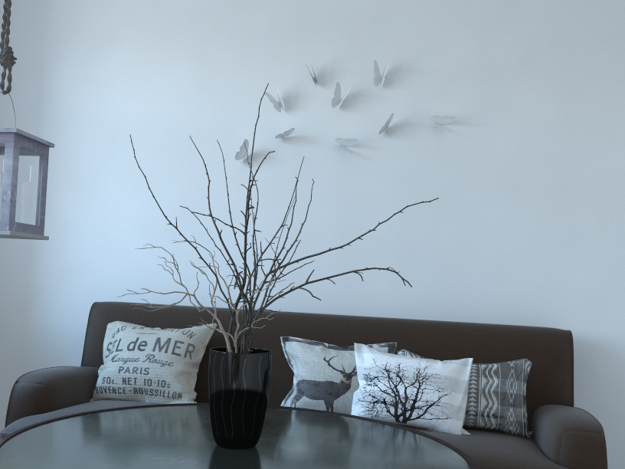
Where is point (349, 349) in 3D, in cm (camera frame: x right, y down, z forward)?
(15, 46, 271)

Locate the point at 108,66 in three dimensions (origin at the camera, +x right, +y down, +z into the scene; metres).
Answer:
(-1.04, -0.86, 3.47)

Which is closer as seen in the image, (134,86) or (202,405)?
(202,405)

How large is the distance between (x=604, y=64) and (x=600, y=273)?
0.91 m

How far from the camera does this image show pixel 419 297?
3107 millimetres

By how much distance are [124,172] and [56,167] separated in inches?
15.0

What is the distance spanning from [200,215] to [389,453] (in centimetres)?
176

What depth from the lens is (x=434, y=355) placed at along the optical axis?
2813 mm

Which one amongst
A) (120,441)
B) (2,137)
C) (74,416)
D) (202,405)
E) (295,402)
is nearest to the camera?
(120,441)

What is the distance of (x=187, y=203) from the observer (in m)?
3.34

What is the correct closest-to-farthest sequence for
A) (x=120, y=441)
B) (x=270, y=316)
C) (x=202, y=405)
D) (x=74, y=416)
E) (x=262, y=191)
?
(x=120, y=441) → (x=74, y=416) → (x=202, y=405) → (x=270, y=316) → (x=262, y=191)

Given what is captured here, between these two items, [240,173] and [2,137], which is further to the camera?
[240,173]

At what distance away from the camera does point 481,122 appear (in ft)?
10.2

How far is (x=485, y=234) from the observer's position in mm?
3077

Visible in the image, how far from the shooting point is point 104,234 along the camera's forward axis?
11.2ft

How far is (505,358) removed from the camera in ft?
9.08

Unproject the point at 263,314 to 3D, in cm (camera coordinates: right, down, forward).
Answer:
(-22, 36, 301)

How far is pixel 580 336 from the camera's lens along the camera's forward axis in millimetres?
2974

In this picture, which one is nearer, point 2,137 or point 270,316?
point 2,137

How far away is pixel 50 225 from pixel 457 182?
204 cm

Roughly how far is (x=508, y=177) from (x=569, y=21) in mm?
738

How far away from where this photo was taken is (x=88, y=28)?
351 centimetres

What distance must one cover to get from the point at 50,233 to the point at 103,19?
3.70ft
